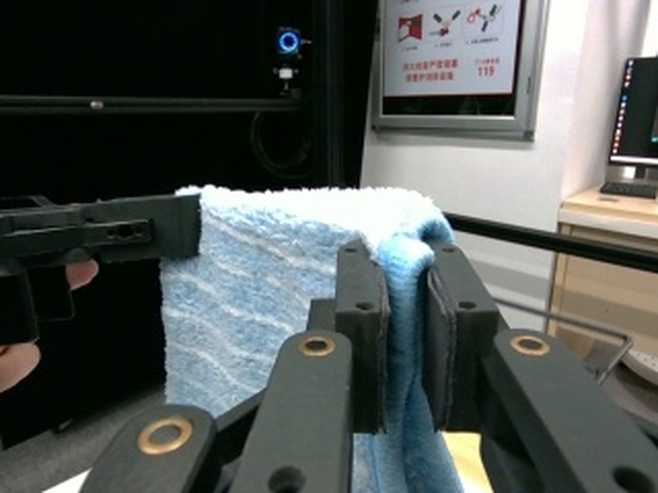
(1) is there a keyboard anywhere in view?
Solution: Yes, there's a dark keyboard on the desk at the right.
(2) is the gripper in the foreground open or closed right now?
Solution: closed on the blue cloth
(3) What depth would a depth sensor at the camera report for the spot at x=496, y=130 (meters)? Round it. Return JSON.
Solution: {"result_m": 1.4}
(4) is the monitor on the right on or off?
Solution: on, showing something
